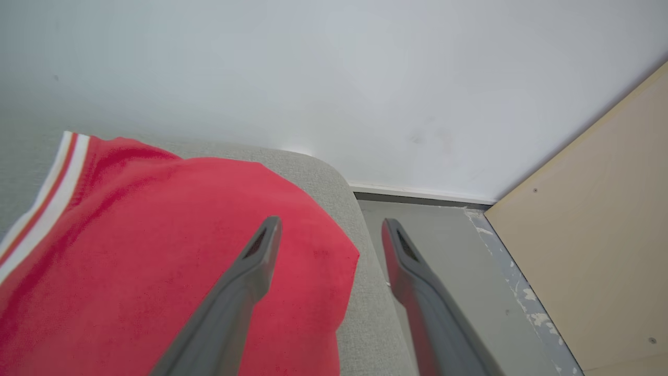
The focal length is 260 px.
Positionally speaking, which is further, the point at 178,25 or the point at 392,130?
the point at 392,130

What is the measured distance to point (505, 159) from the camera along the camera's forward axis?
2.941 ft

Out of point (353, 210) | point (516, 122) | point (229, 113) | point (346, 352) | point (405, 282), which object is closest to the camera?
point (405, 282)

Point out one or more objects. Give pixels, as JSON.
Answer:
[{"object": "pale wooden panel", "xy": [600, 235]}]

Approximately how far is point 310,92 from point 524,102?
60.1 cm

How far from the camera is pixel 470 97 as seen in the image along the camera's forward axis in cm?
64.9

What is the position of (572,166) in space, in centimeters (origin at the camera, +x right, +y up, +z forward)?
(79.5, 6.9, 82.1)

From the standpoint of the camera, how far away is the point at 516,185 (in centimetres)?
102.0

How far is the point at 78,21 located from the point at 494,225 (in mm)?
1372

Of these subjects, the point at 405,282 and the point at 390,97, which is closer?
the point at 405,282

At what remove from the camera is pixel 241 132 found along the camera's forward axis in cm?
58.1

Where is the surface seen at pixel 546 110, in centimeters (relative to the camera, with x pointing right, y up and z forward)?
(63.3, 22.7, 73.9)

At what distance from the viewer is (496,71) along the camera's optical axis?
602mm

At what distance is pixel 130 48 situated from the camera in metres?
0.407

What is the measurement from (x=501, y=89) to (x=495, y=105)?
49 millimetres

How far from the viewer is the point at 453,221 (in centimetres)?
110.1

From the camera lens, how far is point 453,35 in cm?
51.7

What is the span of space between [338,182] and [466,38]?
1.388ft
